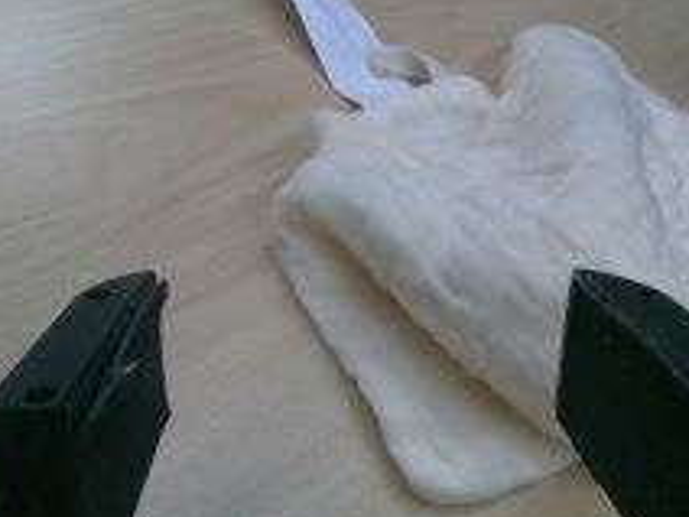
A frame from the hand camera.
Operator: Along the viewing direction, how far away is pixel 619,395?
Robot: Around 0.084 m.
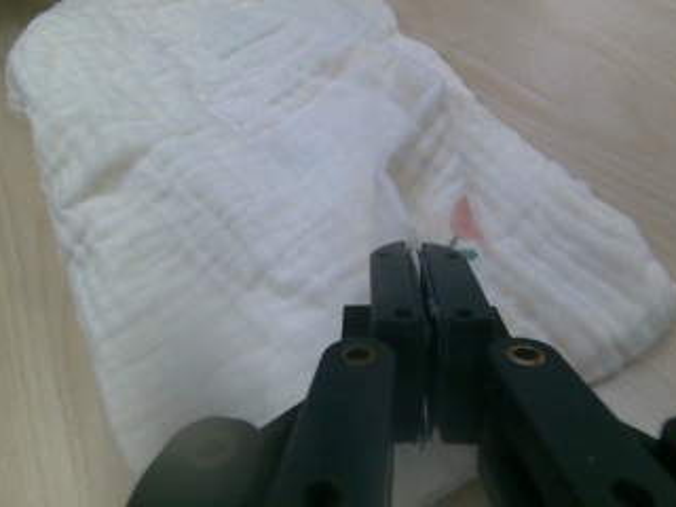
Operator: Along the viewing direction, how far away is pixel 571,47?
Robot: Around 0.156 m.
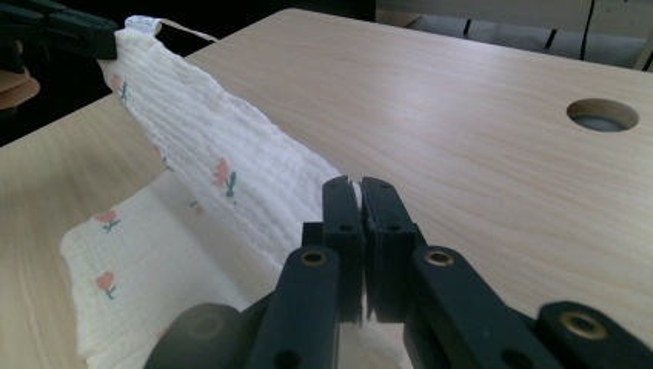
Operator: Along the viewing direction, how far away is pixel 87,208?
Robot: Around 0.327 m.
